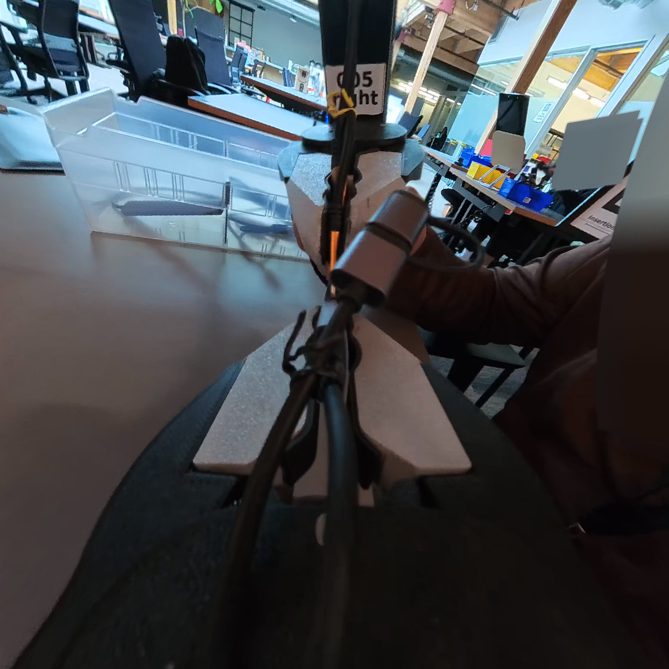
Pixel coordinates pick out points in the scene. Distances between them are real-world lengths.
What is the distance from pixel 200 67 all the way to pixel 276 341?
2173 mm

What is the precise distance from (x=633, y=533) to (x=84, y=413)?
1.278ft

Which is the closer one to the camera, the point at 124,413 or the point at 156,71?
the point at 124,413

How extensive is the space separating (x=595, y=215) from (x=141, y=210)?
104.9 cm

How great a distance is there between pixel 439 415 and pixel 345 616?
0.049 meters

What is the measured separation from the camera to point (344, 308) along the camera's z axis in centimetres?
8.6

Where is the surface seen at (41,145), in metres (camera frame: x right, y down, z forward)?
(-0.413, -0.267, 0.396)

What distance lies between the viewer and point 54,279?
23.3cm

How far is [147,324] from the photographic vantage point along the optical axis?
227mm

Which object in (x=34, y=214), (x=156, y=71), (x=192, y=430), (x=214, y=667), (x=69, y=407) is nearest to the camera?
(x=214, y=667)

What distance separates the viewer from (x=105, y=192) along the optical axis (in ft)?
0.893

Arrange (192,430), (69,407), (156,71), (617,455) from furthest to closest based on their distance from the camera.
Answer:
1. (156,71)
2. (617,455)
3. (69,407)
4. (192,430)

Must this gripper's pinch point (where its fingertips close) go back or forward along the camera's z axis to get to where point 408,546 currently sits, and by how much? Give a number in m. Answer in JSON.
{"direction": "back", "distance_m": 0.105}

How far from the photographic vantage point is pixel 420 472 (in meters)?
0.063

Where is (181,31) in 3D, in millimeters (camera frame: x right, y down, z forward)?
(-2607, -5151, 4778)

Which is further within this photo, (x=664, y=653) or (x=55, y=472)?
(x=664, y=653)

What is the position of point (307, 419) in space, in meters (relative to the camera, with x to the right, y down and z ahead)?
(-0.007, 0.023, 0.075)

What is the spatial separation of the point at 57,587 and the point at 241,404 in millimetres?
125

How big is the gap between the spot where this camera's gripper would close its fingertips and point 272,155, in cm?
43.9

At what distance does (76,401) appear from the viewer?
0.169 meters

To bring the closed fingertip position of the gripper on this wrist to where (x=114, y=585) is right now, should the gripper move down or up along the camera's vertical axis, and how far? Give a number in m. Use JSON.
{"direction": "down", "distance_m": 0.054}

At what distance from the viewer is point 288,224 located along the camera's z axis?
1.130ft

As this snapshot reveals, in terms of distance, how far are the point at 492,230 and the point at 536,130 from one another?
3.577 m

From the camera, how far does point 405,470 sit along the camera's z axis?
0.064 m

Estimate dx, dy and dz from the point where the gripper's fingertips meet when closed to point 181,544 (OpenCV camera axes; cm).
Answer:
(-2.6, 5.0, -10.5)

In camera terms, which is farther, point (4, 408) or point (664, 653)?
point (664, 653)

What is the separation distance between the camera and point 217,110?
52.48 inches
